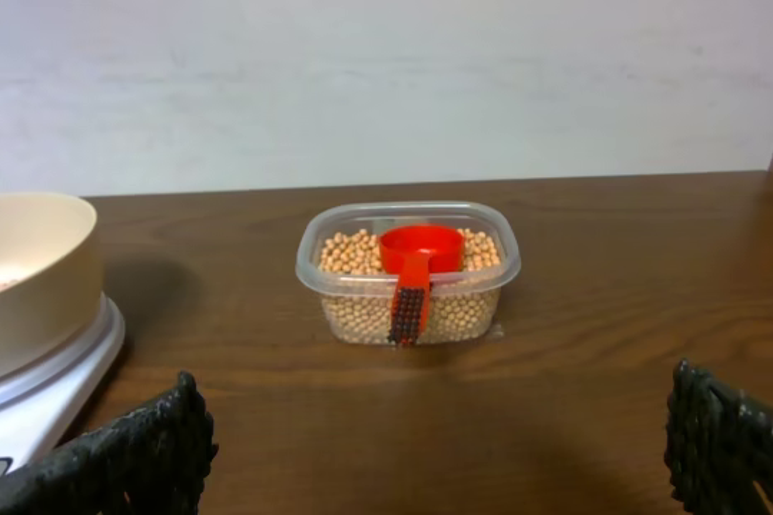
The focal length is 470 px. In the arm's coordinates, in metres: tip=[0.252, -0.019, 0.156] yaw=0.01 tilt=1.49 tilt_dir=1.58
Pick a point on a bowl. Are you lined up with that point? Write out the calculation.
Bowl: pixel (36, 245)
Spot straight below the gripper: below the image
Error right in the image ≈ -0.299 m
Error up in the image ≈ 0.239 m
Image right, in the arm's axes = (cos(yaw), sin(yaw)) = (cos(0.01), sin(0.01)) = (1.000, 0.010)
Image up, in the arm's axes = (-sin(yaw), cos(yaw)) = (-0.010, 1.000)
Move = error right × image right + error up × image up = -0.299 × (1.000, 0.010) + 0.239 × (-0.010, 1.000) = (-0.301, 0.236) m
New position = tip + move = (0.252, -0.019) + (-0.301, 0.236) = (-0.049, 0.217) m
Distance to move = √((-0.301)² + 0.236²) = 0.382 m
Lined up (within 0.02 m)? 0.382 ≥ 0.02, so no
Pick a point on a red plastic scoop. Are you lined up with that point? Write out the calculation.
Red plastic scoop: pixel (427, 241)
Spot straight below the gripper: below the image
Error right in the image ≈ -0.003 m
Error up in the image ≈ 0.262 m
Image right, in the arm's axes = (cos(yaw), sin(yaw)) = (cos(0.01), sin(0.01)) = (1.000, 0.010)
Image up, in the arm's axes = (-sin(yaw), cos(yaw)) = (-0.010, 1.000)
Move = error right × image right + error up × image up = -0.003 × (1.000, 0.010) + 0.262 × (-0.010, 1.000) = (-0.006, 0.262) m
New position = tip + move = (0.252, -0.019) + (-0.006, 0.262) = (0.246, 0.243) m
Distance to move = √((-0.006)² + 0.262²) = 0.262 m
Lined up (within 0.02 m)? 0.262 ≥ 0.02, so no
